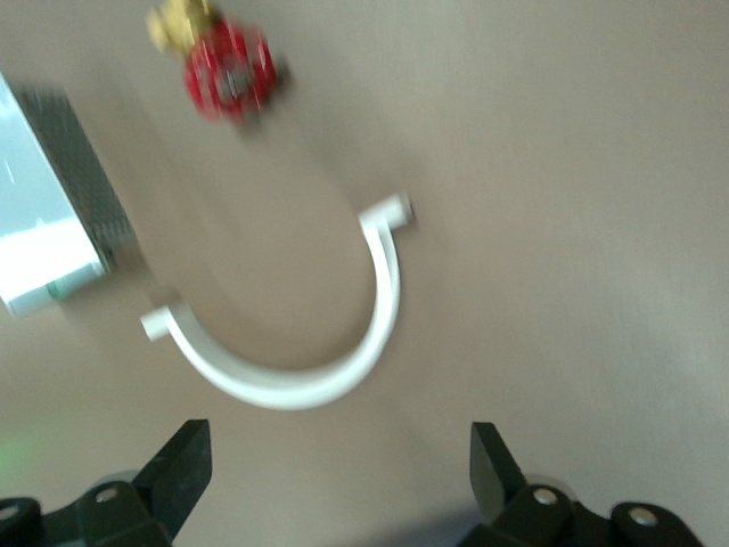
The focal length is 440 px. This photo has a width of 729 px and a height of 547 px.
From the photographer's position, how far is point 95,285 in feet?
1.090

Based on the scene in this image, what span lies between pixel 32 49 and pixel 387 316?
11.65 inches

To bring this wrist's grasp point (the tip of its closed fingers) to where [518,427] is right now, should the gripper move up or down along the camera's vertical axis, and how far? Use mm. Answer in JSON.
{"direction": "down", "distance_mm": 33}

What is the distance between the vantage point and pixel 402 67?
24.1 cm

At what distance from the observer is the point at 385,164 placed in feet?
0.844

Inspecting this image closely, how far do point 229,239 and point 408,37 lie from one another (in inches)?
6.51

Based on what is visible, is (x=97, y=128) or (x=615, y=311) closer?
(x=615, y=311)

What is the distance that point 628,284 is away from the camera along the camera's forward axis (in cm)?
24.2

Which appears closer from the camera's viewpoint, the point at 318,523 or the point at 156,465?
the point at 156,465

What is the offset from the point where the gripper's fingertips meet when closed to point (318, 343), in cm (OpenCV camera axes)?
(-2.3, -1.8, 13.5)

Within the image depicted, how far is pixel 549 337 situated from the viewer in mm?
261

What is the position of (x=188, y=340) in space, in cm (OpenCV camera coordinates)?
(-12.1, 4.2, 29.7)

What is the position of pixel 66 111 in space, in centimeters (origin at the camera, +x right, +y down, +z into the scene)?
(-20.3, -11.3, 29.5)

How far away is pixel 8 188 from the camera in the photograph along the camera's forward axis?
281 mm

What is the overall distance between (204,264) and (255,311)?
0.157ft

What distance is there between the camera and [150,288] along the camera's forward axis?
32.1cm

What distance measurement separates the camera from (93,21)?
0.278 meters

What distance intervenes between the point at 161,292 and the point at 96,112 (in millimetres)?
129

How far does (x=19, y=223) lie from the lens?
0.286 meters

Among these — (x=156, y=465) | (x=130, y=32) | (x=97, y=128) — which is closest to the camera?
(x=156, y=465)

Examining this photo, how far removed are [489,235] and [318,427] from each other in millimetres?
181

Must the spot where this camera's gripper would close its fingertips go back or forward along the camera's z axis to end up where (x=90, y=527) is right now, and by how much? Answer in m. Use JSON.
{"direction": "back", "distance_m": 0.071}

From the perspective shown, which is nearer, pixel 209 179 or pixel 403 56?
pixel 403 56

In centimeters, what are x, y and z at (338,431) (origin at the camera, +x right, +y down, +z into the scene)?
(-2.1, 10.9, 31.4)

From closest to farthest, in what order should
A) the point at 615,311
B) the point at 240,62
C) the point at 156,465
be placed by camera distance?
1. the point at 156,465
2. the point at 240,62
3. the point at 615,311

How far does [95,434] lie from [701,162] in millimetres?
471

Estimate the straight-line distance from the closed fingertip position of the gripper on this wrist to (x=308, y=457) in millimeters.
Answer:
180
